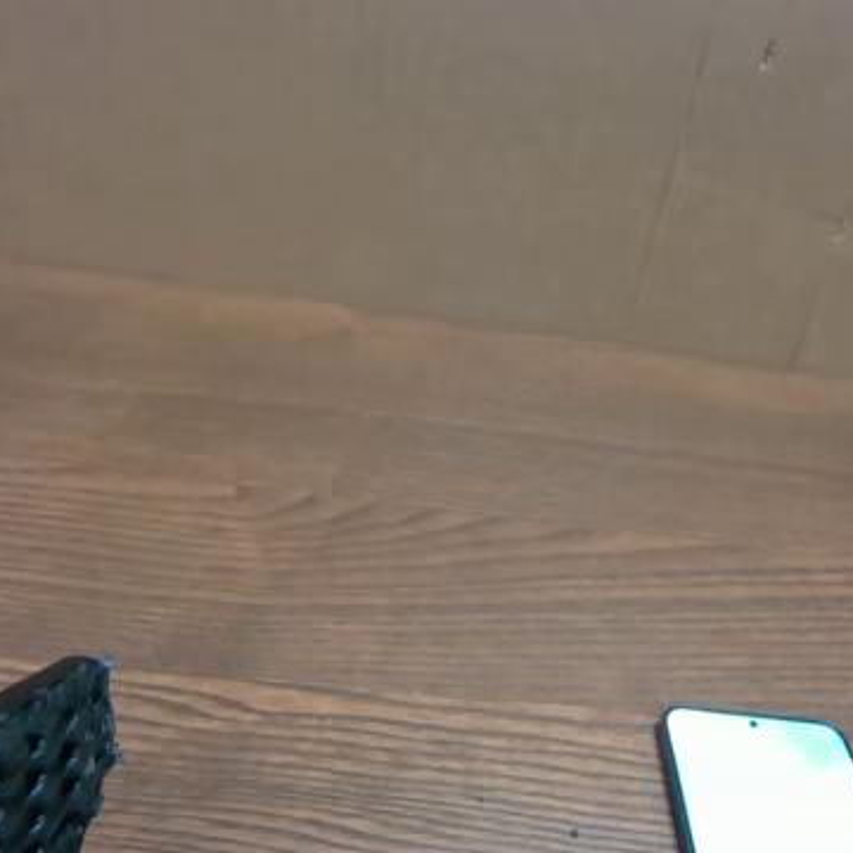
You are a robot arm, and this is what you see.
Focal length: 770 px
(1) Along the gripper's pointing direction, would the phone near column 771, row 794 lie beyond a 150mm advance? Return JSON.
Solution: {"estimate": false}
(2) Sideways move to line up with the phone near column 771, row 794, please. I need it in mm. Return JSON. Positive means right.
Solution: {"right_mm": 104}
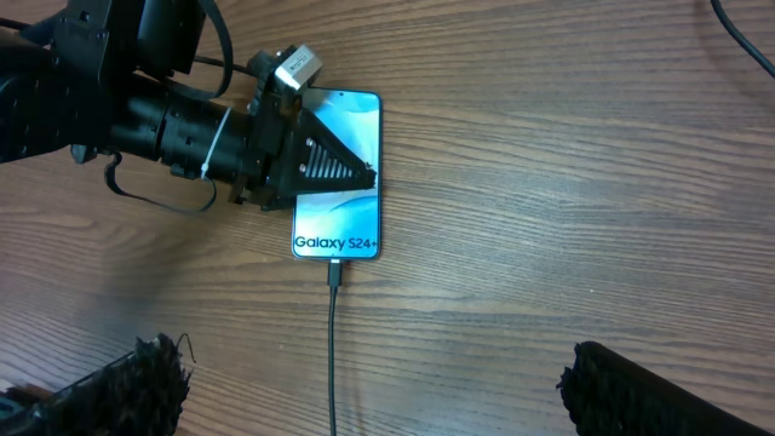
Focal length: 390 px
(3) Along the gripper's pointing direction, would the phone near column 334, row 216 lie beyond a 100mm advance? Return JSON.
Solution: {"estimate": true}
(4) Sideways move to line up with the phone near column 334, row 216, please. I need it in mm. Return JSON. Positive means right.
Solution: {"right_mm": -46}
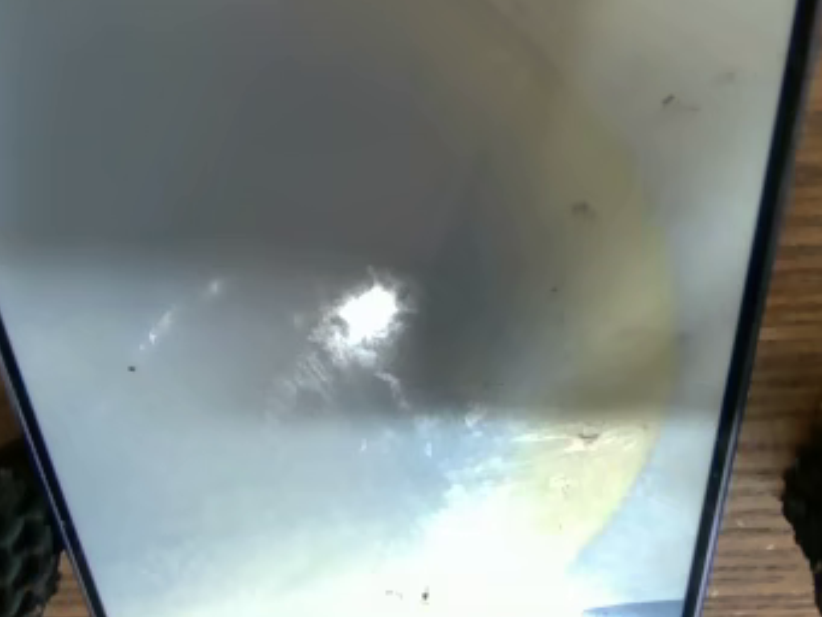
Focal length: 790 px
(5) Sideways move to line up with the phone near column 348, row 27, please. I need it in mm. Return JSON. Use signs: + is right.
Solution: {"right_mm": -5}
